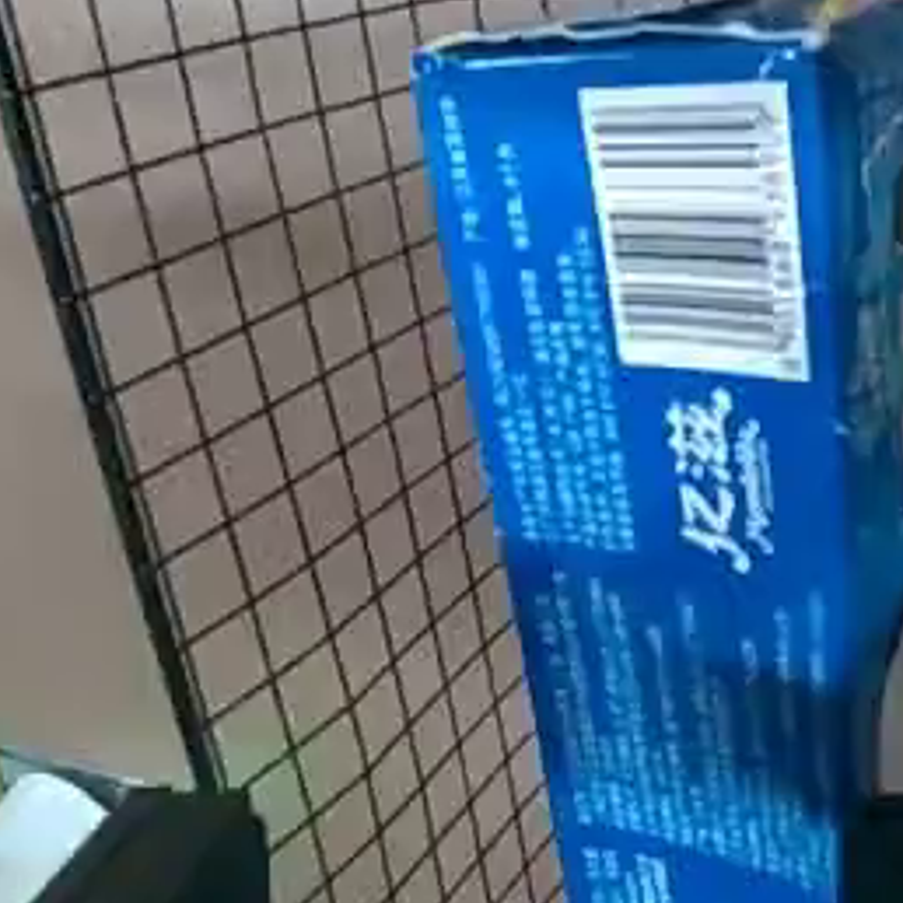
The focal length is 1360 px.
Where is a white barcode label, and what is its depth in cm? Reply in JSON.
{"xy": [691, 162], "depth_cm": 13.6}
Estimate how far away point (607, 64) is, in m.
0.14
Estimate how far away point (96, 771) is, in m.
1.02
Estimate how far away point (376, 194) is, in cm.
69.7
